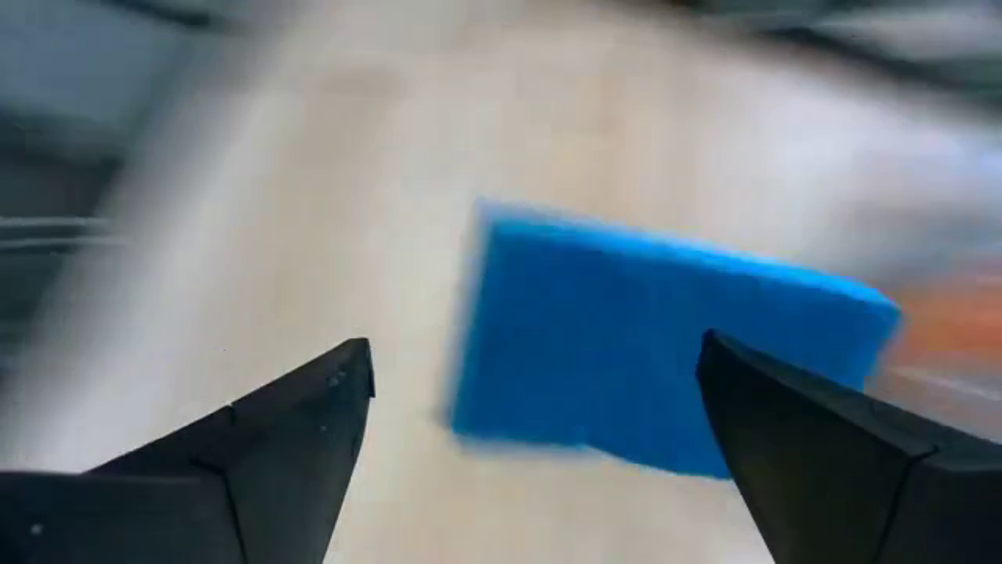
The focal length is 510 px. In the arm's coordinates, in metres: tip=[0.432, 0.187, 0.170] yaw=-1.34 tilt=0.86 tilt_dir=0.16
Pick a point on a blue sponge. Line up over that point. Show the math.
Blue sponge: pixel (600, 300)
Going straight down, the gripper lands at: (491, 480)
Offset right in the picture ≈ 0.015 m
Offset up in the picture ≈ 0.022 m
Picture right, in the arm's axes = (cos(yaw), sin(yaw)) = (cos(-1.34), sin(-1.34)) = (0.229, -0.973)
Picture up, in the arm's axes = (-sin(yaw), cos(yaw)) = (0.973, 0.229)
Move = offset right × picture right + offset up × picture up = 0.015 × (0.229, -0.973) + 0.022 × (0.973, 0.229) = (0.025, -0.010) m
New position = tip + move = (0.432, 0.187) + (0.025, -0.010) = (0.457, 0.177) m
Distance to move = √(0.025² + (-0.010)²) = 0.027 m
Already lined up (within 0.02 m)? 0.027 ≥ 0.02, so no
